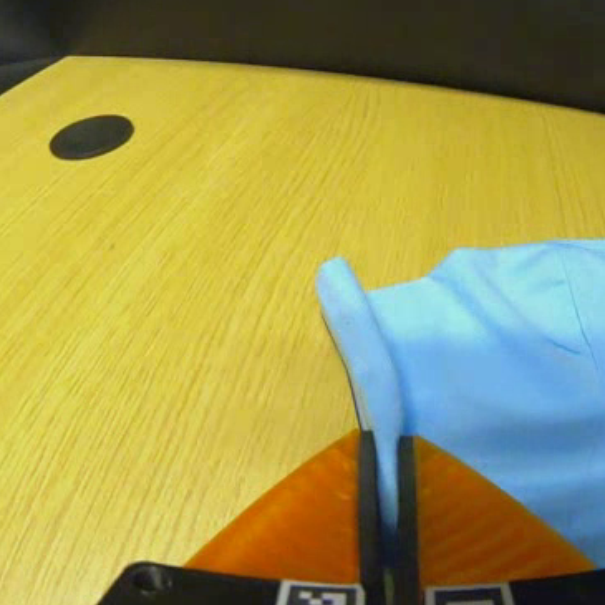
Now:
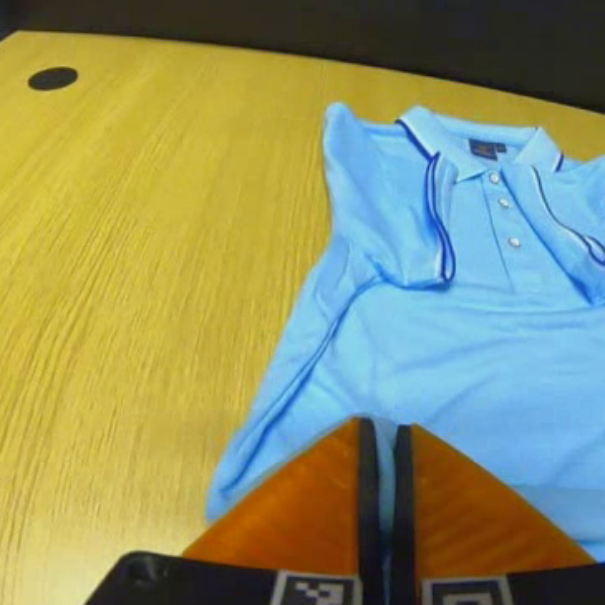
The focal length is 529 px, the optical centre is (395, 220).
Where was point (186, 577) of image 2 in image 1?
on the gripper
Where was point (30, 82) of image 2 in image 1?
[62, 140]
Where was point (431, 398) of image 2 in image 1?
out of view
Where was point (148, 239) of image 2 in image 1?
hidden
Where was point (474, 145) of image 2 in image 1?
out of view
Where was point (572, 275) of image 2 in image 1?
out of view
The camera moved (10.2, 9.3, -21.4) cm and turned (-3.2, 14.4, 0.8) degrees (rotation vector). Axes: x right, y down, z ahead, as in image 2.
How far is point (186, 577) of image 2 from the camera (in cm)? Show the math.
Match in image 1: it moves with the camera, so can't triangulate
Depth ≈ 6.3 cm
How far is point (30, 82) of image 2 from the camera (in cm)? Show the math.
Match in image 1: (62, 140)
Lens distortion: too large to triangulate
Depth ≈ 42.7 cm
